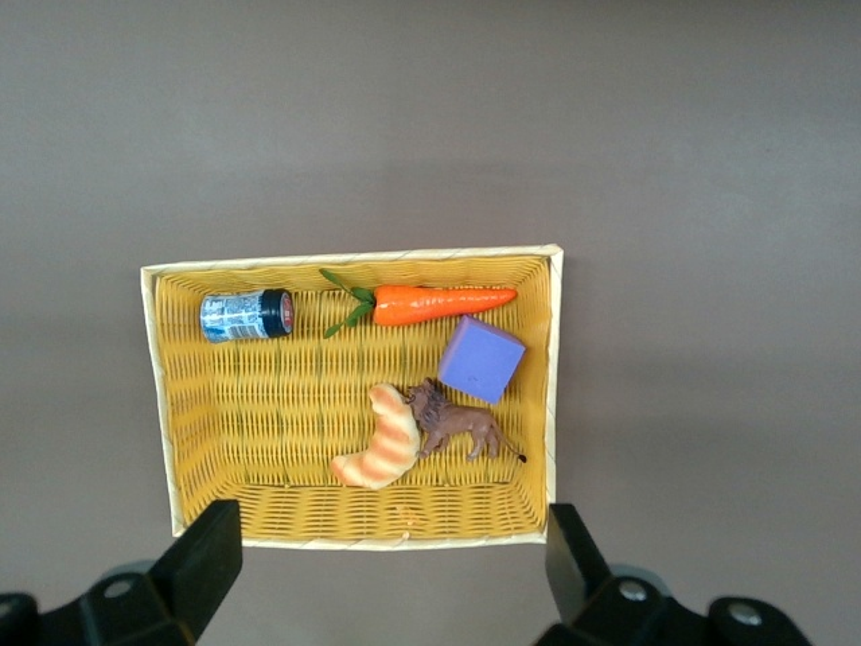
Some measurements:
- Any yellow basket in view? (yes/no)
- Yes.
